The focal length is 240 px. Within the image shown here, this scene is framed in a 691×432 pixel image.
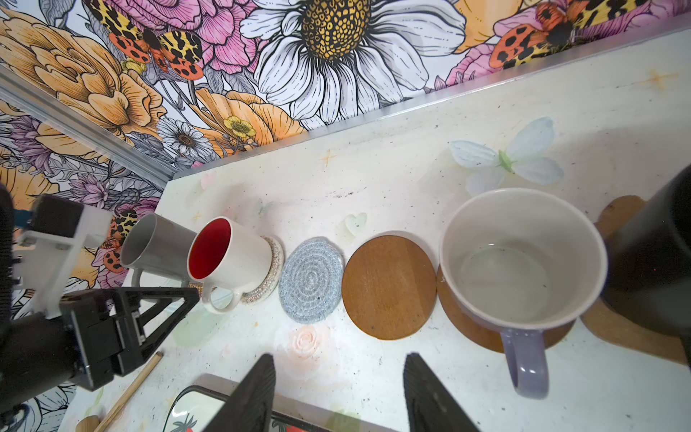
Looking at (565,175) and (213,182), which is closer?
(565,175)

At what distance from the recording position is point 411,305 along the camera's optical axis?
0.25 metres

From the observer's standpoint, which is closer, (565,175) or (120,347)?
(120,347)

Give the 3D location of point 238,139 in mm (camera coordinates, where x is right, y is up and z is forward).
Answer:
(-231, 191, 556)

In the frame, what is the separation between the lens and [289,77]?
40.0 centimetres

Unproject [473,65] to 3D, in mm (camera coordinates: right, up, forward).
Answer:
(193, 218, 347)

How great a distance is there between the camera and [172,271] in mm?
369

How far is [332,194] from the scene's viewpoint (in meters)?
0.38

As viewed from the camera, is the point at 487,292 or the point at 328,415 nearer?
the point at 487,292

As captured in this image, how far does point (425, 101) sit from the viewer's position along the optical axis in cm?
37.3

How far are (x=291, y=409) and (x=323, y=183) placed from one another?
0.29 meters

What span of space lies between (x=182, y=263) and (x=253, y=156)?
0.25 m

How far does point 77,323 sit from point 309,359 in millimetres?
212

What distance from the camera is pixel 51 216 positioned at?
195 millimetres

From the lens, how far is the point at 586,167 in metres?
0.24

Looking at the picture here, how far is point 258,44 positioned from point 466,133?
32.1 centimetres

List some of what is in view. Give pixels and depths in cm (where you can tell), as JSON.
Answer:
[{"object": "whitish crochet coaster", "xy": [274, 270], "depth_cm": 36.3}, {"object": "blue-grey coaster", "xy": [310, 278], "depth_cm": 32.8}, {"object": "brown disc", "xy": [389, 286], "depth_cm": 27.1}, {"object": "black cup", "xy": [658, 254]}, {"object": "lavender cup", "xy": [524, 257], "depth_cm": 21.9}, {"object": "paw coaster", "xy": [621, 213], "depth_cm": 21.2}]

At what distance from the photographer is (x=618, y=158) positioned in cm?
23.1
